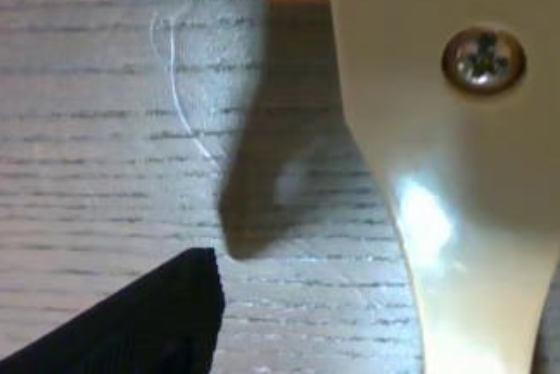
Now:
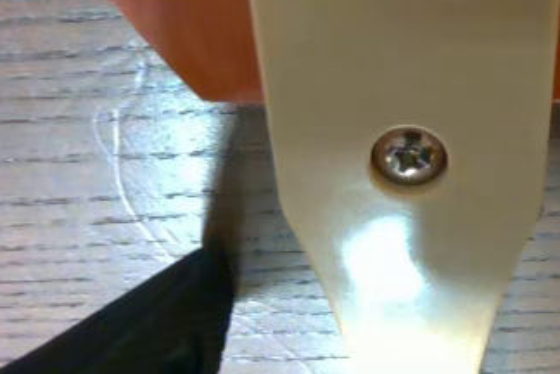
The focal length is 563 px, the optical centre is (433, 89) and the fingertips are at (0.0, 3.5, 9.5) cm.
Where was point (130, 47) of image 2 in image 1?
out of view
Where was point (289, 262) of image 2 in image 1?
[343, 184]
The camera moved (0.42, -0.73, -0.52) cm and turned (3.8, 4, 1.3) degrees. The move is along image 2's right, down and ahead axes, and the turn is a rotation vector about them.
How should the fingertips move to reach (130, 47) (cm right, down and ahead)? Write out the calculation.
Same point in image 1: out of view, so can't triangulate
Depth ≈ 8.1 cm
Right of the camera = (x - centre x) * depth / focal length = (130 - 433) * 8.1 / 563 = -4.4 cm
Down from the camera = (y - centre y) * depth / focal length = (47 - 89) * 8.1 / 563 = -0.6 cm
Offset = (right, down, depth) - fingertips = (-4.4, -0.6, 8.1) - (0.0, 3.5, 9.5) = (-4.4, -4.1, -1.4) cm
Between the fingers? no
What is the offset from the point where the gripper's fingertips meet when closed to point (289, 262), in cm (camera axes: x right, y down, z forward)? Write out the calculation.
Same point in image 1: (343, 184)
Lens distortion: small
Without the rotation = (343, 184) rotated by (-3.8, -4, -1.3) degrees = (303, 227)
Parallax in y = 227 - 262 = -35 px
Pixels from centre = 227 - 89 = 138 px
Depth = (focal length * move down - pixels from centre * move ahead) / parallax = (563 * (-0.73) - 138 * (-0.52)) / (-35) = (-410.99 - (-71.76)) / (-35) = -339.23 / (-35) = 9.7 cm
Right of the camera = (x - centre x) * depth / focal length = (289 - 433) * 9.7 / 563 = -2.5 cm
Down from the camera = (y - centre y) * depth / focal length = (262 - 89) * 9.7 / 563 = 3.0 cm
Offset = (right, down, depth) - fingertips = (-2.5, 3.0, 9.7) - (0.0, 3.5, 9.5) = (-2.5, -0.5, 0.2) cm
Between the fingers? maybe
